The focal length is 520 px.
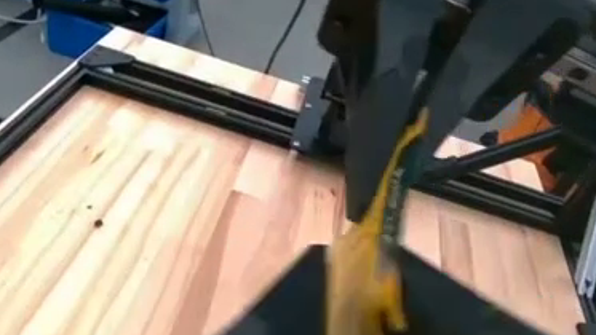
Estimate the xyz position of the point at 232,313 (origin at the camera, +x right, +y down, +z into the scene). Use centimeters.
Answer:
(-6.5, 14.5, 51.2)

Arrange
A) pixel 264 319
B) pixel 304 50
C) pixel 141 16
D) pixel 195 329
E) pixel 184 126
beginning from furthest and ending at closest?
pixel 304 50
pixel 141 16
pixel 184 126
pixel 195 329
pixel 264 319

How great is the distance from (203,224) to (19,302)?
0.20 metres

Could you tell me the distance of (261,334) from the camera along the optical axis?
0.07m

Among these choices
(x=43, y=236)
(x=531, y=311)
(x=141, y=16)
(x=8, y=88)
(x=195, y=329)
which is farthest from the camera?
(x=141, y=16)

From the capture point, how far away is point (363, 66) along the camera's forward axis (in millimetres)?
150

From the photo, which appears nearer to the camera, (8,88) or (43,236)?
(43,236)

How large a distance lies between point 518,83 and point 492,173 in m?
0.72

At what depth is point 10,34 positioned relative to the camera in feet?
7.52

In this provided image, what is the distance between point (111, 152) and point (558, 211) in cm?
63.9

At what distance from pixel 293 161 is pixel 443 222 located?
225 mm

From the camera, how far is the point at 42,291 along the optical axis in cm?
47.6

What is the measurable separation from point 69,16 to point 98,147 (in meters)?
1.78

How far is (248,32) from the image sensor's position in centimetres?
286.0

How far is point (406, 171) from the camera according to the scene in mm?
130

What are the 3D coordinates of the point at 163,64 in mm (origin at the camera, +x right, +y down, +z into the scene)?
(-209, -160, 816)

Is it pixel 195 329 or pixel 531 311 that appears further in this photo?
pixel 531 311

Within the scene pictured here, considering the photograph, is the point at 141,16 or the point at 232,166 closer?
the point at 232,166

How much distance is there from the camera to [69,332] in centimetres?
45.3

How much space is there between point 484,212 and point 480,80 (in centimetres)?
65.8

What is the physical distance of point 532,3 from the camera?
0.14m

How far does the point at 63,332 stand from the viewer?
45.2 centimetres

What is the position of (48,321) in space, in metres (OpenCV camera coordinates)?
(-0.220, 0.136, 0.456)
